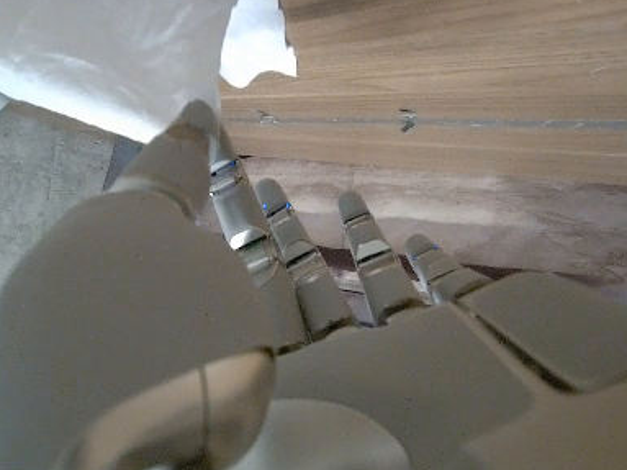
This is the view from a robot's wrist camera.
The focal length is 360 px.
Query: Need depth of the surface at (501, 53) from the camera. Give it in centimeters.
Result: I'd say 22.0 cm.
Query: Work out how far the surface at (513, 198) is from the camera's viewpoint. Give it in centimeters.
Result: Maybe 56.7 cm.
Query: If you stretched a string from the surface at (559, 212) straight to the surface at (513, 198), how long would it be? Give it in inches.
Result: They're about 2.2 in apart.
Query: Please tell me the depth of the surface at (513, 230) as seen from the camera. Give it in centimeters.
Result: Roughly 56.1 cm.
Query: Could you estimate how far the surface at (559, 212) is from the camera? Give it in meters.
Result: 0.541 m.
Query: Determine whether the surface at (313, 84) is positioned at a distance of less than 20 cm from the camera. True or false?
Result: false
